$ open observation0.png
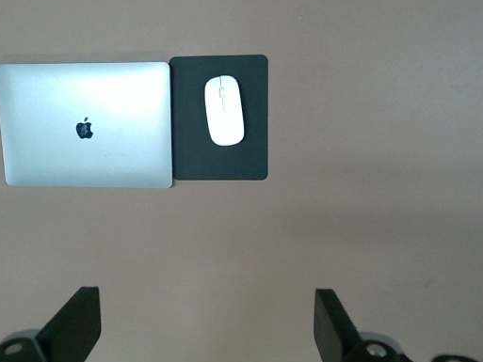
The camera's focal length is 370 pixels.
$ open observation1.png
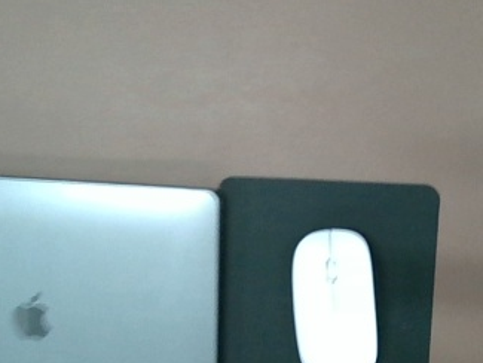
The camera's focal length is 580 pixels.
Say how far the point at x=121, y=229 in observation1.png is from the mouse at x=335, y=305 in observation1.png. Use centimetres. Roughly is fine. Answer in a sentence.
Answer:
The direct distance between the point at x=121, y=229 in observation1.png and the mouse at x=335, y=305 in observation1.png works out to 17cm.
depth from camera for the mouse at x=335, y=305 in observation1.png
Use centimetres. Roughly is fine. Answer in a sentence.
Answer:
The depth of the mouse at x=335, y=305 in observation1.png is 40cm.
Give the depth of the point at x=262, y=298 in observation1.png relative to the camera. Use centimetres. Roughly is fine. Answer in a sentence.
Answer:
The depth at the point at x=262, y=298 in observation1.png is 44cm.
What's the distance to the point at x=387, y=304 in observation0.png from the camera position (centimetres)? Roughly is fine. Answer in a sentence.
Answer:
From where the picture was taken, the point at x=387, y=304 in observation0.png is about 67cm away.
